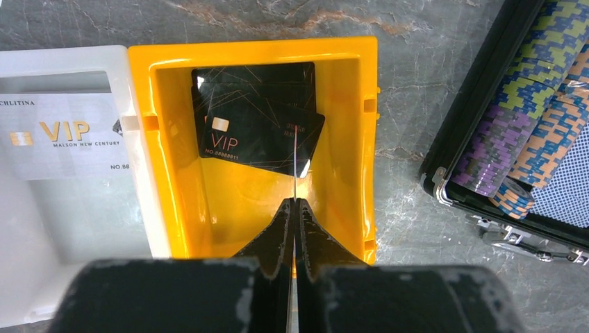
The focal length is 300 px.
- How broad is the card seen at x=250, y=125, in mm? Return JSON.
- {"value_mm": 52}
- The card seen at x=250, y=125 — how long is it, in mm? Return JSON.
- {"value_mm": 84}
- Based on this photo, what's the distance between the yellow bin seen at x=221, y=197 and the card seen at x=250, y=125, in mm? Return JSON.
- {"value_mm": 65}
